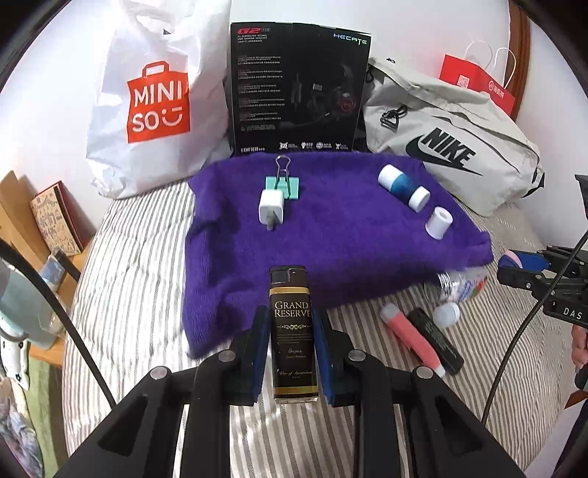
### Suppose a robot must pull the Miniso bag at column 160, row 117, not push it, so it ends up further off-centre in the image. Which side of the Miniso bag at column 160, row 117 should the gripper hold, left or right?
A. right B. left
B

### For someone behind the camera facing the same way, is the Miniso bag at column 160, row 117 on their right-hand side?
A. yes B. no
B

